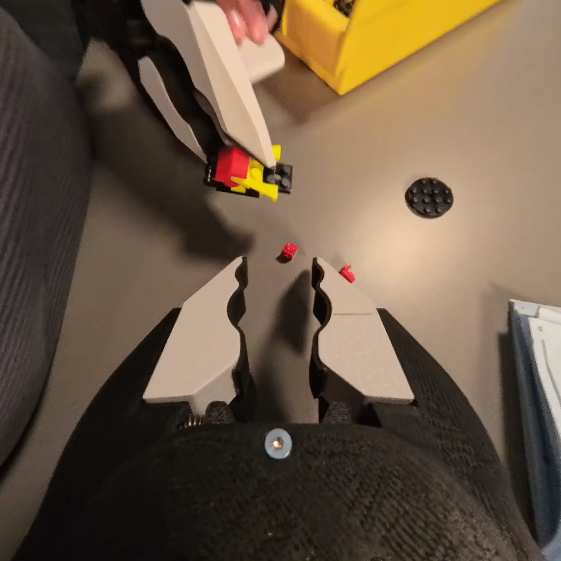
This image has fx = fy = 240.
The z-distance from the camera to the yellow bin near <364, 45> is 6.8 in.
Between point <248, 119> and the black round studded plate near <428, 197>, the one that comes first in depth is point <248, 119>.
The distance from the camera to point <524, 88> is 8.0 in.
